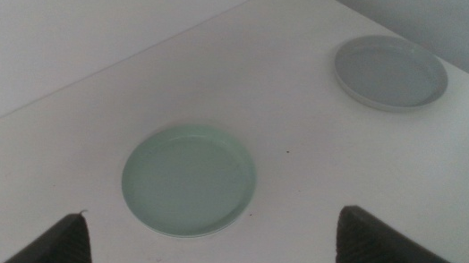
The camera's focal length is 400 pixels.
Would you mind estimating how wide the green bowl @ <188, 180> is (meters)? Roughly 0.185 m.
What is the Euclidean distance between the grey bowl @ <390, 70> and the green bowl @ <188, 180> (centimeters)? Roughly 40.5 cm.
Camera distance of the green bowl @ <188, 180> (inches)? Roughly 22.4 in.
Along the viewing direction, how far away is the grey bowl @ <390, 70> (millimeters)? Roughly 698 mm.
